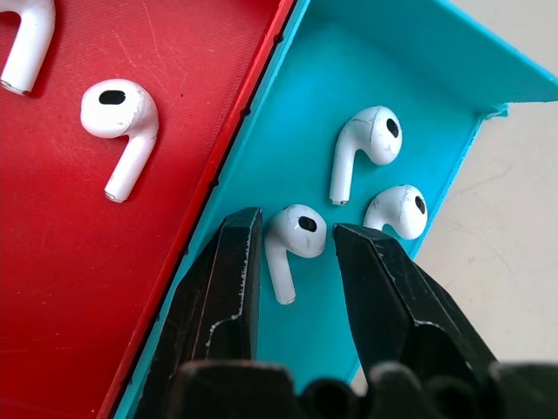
1. how far away is the surface at (309, 193) from the camera in this shot
Roughly is fine. Spell it out.
Four inches
2. In three-dimensional space, how far apart are the surface at (17, 308) and the surface at (294, 41)? Roughly is fine. Spell it out.
Four inches
3. Range to the surface at (272, 40)? Roughly is fine. Spell it out.
Three inches
4. Find the depth of the surface at (281, 193). Roughly is fine. Spell it out.
Four inches
5. Tell me how far into the scene the surface at (17, 308) sits, measured from the camera. Roughly is fine. Spell it out.
Four inches
6. What depth would a depth sensor at the camera report for the surface at (346, 294)? Roughly is fine. Spell it out.
Four inches
